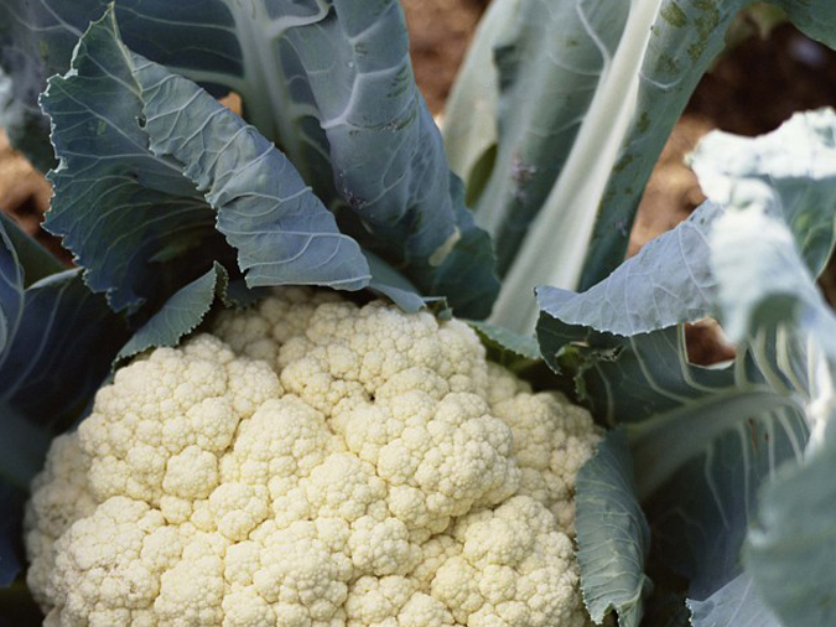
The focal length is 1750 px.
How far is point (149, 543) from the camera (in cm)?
49.7
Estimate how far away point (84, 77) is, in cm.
47.1
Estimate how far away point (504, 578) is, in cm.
49.5
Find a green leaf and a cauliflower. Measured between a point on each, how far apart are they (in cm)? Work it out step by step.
Green leaf: at (176, 180), depth ≈ 49.5 cm
Cauliflower: at (328, 573), depth ≈ 48.6 cm
Difference across the image ≈ 11.9 cm
Depth difference = 49.5 - 48.6 = 0.9 cm
Total distance = √(difference across the image² + depth difference²) = √(11.9² + 0.9²) = 11.9 cm
